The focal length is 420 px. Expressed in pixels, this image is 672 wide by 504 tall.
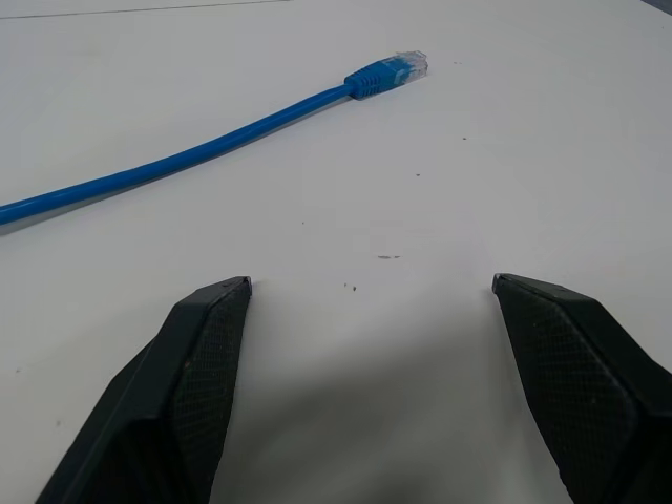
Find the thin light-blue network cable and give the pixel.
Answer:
(190, 158)

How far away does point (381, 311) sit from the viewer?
103mm

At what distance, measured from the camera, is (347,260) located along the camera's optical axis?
0.366ft

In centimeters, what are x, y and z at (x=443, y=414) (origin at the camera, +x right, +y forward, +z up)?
(2.5, 9.0, -3.5)

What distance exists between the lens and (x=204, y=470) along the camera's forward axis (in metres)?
0.067

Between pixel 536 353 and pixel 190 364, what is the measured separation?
65 millimetres

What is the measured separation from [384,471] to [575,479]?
0.034 meters

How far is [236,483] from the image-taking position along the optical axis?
0.078 metres

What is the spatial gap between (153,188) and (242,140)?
3.2 cm

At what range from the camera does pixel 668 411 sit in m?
0.055

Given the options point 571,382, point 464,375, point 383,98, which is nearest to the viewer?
point 571,382

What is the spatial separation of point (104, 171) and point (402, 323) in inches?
3.69

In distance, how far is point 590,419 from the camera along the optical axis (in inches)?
2.52

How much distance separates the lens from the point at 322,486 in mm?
79

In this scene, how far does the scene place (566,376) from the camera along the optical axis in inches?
2.79

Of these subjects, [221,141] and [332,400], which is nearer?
[332,400]

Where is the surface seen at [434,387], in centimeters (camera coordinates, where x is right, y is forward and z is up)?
(2.4, 9.3, -3.1)

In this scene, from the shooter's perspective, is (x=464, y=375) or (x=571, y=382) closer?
(x=571, y=382)
